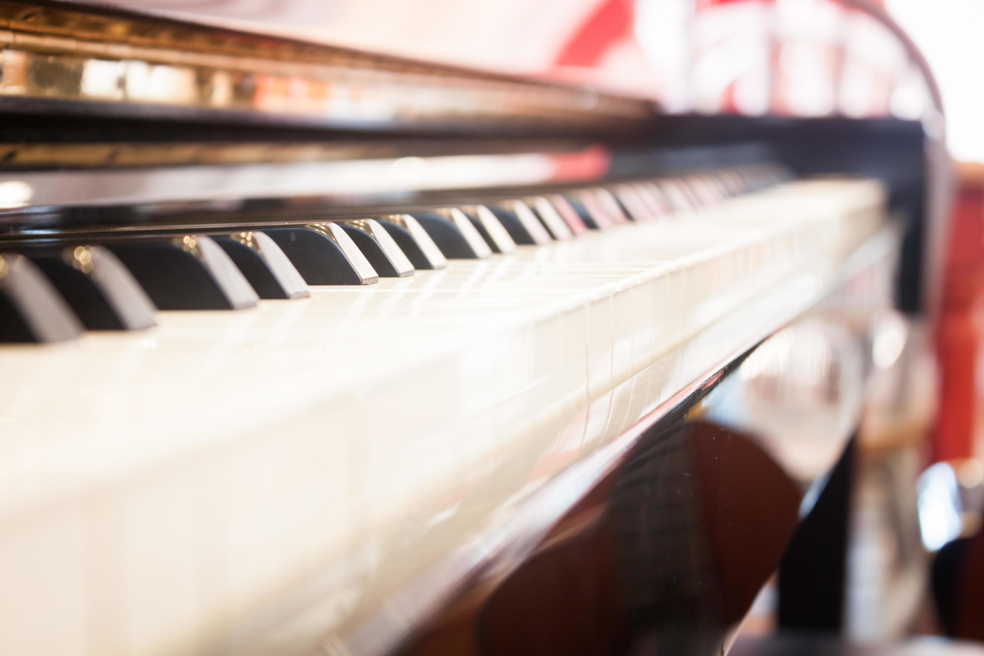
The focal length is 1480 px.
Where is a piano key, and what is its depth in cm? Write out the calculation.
Location: (186, 272)
Edges: (105, 245), (257, 296)
Size in pixels = √((257 - 105)² + (296 - 245)²) = 160 px
Physical size ≈ 3.8 cm
Depth = focal length × physical size / size in pixels = 1480 × 3.8 / 160 = 35.1 cm
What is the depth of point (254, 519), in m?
0.272
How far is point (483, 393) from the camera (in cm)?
32.8
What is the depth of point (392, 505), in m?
0.300
